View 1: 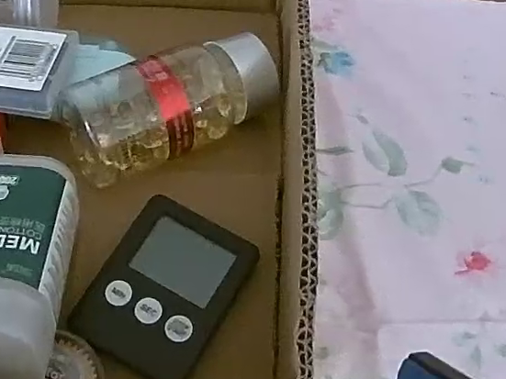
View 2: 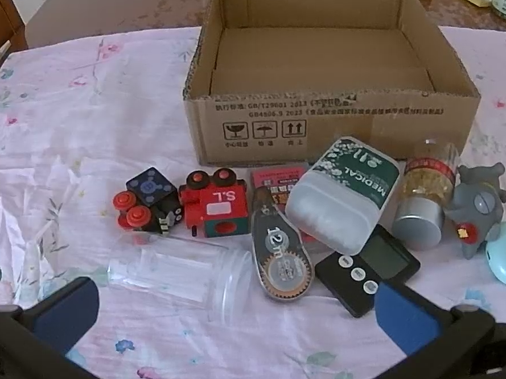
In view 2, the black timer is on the right.
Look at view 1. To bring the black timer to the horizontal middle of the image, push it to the right.
